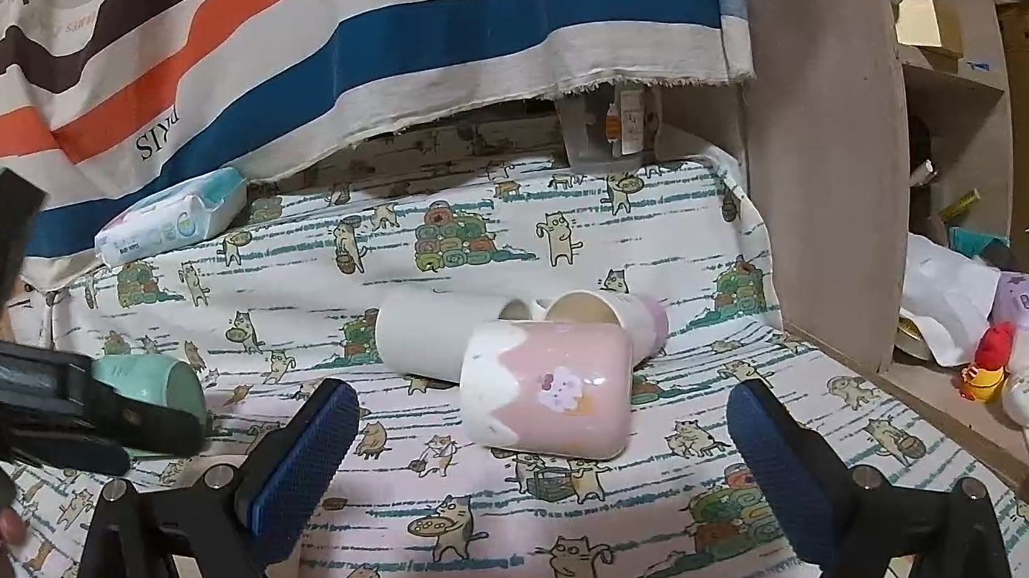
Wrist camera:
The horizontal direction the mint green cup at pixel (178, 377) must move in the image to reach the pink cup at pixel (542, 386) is right.
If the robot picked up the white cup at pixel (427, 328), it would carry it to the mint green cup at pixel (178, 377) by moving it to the left in the frame.
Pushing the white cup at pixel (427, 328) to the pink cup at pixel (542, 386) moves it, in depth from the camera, closer
